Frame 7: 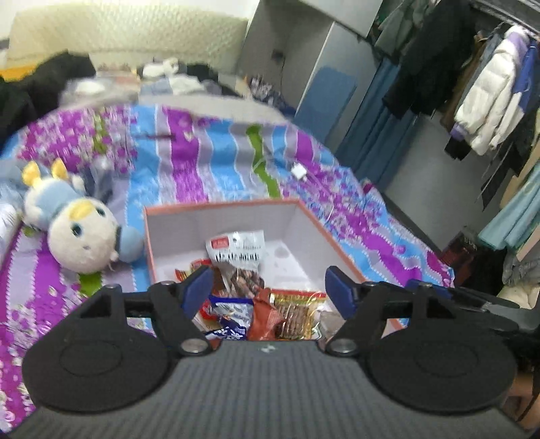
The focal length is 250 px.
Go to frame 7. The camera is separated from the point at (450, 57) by eight hundred eighty-two millimetres.
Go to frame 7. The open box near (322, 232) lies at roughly four hundred sixty-seven millimetres from the camera.
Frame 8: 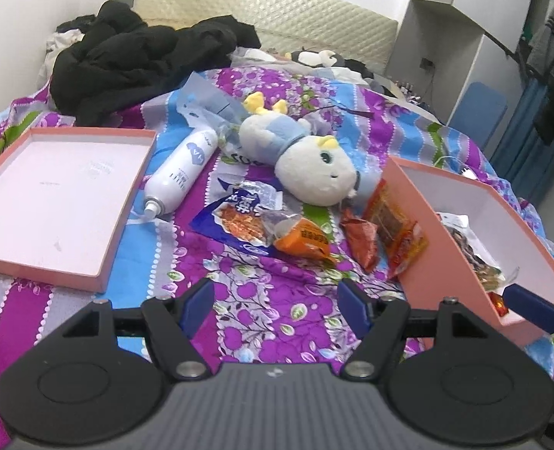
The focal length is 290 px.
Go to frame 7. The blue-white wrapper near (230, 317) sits three hundred seventeen millimetres from the camera.
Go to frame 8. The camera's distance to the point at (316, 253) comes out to three hundred sixty-six millimetres.
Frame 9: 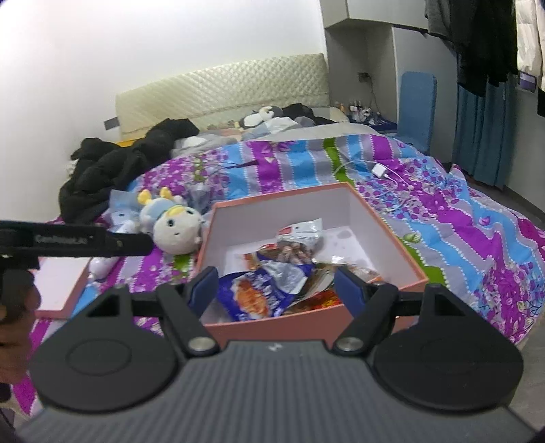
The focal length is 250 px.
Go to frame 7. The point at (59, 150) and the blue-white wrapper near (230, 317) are five hundred sixteen millimetres apart.
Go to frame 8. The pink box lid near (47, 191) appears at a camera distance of three hundred forty-eight millimetres.
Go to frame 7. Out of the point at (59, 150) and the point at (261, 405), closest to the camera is the point at (261, 405).
